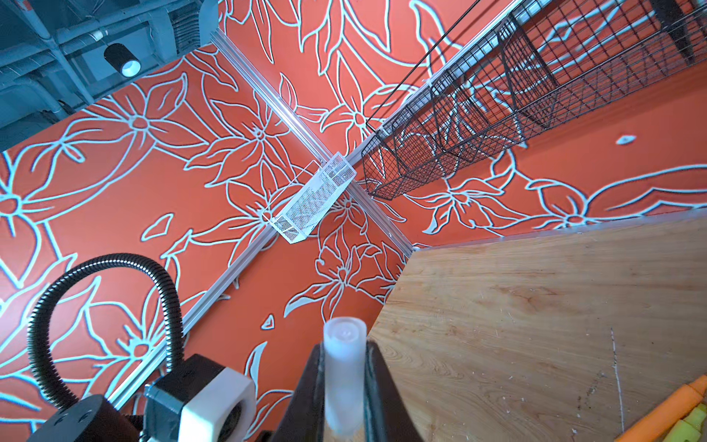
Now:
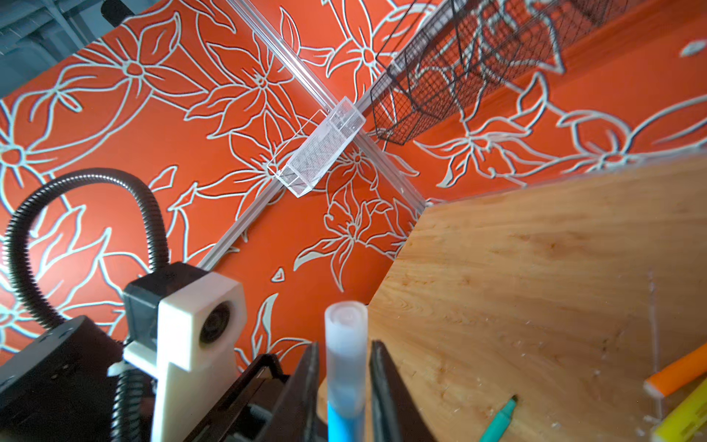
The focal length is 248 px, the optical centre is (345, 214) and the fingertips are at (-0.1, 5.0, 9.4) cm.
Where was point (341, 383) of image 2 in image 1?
out of view
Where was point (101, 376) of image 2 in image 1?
out of view
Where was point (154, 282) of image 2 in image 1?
[175, 385]
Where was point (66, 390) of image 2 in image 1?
out of view
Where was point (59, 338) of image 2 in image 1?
[79, 422]
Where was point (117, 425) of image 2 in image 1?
out of view
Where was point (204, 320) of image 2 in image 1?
[222, 425]
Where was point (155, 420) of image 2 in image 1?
out of view
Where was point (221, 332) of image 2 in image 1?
[234, 428]
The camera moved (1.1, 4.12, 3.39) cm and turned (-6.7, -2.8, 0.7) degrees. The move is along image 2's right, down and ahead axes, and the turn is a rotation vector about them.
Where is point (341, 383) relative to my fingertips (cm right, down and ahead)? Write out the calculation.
Same point in image 1: out of view, so can't triangulate
Estimated depth ≈ 8.7 cm
Right of the camera ≈ -0.1 cm
Down from the camera ≈ 5.5 cm
From the fingertips = (right, down, depth) - fingertips = (-0.1, 5.5, 8.7) - (-0.1, 5.0, 9.4) = (0.0, 0.5, -0.7) cm
If I closed now, would that point be between the fingertips? yes
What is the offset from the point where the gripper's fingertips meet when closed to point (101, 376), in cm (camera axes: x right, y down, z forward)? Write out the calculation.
Same point in image 1: out of view, so can't triangulate
Estimated depth ≈ 14.6 cm
Right of the camera ≈ -14.4 cm
Down from the camera ≈ 9.0 cm
From the fingertips = (right, down, depth) - fingertips = (-14.4, 9.0, 14.6) - (-0.1, 5.0, 9.4) = (-14.3, 4.0, 5.2) cm
If I closed now, would that point be between the fingertips? no
